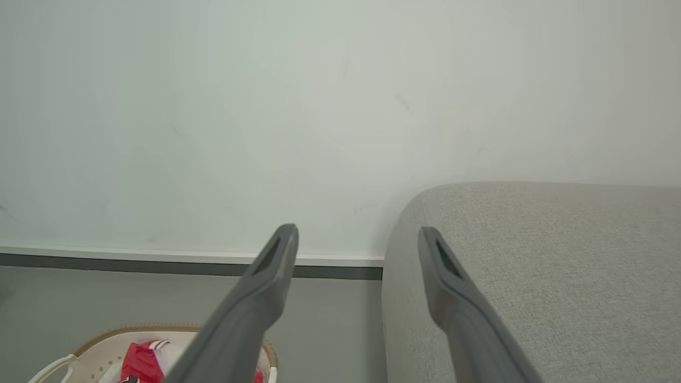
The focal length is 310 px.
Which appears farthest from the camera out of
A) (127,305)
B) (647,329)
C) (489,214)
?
(127,305)

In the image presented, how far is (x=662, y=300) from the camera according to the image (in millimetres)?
220

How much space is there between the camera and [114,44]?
54.5cm

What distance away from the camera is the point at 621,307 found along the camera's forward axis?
222 mm

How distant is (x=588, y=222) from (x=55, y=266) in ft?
3.71

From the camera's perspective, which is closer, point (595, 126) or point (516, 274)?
point (516, 274)

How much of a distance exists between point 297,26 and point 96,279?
2.511 ft

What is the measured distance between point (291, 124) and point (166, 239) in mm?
423

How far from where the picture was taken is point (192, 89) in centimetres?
57.2

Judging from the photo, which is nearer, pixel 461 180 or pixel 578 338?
pixel 578 338

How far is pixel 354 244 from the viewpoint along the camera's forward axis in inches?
28.00

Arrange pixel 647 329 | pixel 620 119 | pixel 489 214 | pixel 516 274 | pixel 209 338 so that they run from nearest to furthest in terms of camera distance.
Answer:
pixel 209 338
pixel 647 329
pixel 516 274
pixel 489 214
pixel 620 119

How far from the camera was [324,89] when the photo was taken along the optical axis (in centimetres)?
55.7

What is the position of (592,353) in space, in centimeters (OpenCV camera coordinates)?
(18.5, 11.9, 19.7)

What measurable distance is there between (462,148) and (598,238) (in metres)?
0.32

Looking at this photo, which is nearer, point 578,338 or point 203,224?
point 578,338

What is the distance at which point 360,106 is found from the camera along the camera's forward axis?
0.57 metres

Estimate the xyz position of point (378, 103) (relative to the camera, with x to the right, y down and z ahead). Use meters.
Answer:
(0.069, -0.159, 0.562)

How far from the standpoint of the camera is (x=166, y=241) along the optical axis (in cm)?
73.6

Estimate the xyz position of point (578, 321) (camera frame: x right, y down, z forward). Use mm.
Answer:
(192, 105, 221)

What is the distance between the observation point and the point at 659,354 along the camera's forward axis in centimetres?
18.4

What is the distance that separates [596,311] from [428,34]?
0.46 m

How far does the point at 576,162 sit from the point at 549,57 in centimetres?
22.3
